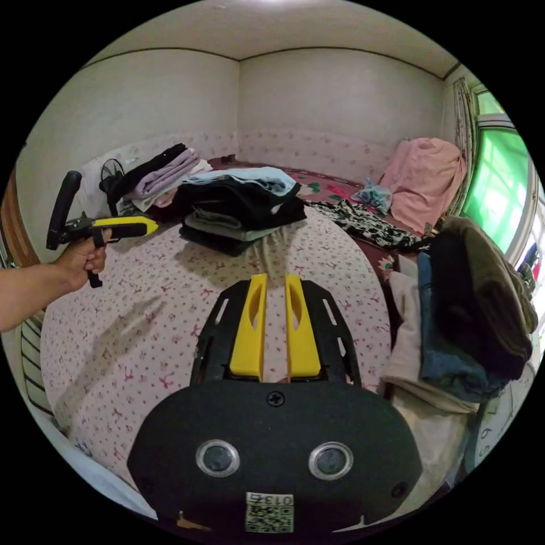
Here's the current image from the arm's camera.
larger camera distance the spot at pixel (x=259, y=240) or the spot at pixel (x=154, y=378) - The spot at pixel (x=259, y=240)
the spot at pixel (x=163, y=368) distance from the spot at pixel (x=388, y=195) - 1715 millimeters
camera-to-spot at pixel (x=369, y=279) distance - 416 millimeters
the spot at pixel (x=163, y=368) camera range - 226 millimeters
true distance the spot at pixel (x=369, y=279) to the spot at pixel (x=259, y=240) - 360 millimeters
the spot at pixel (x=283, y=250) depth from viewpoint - 480 millimeters
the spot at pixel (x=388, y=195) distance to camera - 1065 millimeters
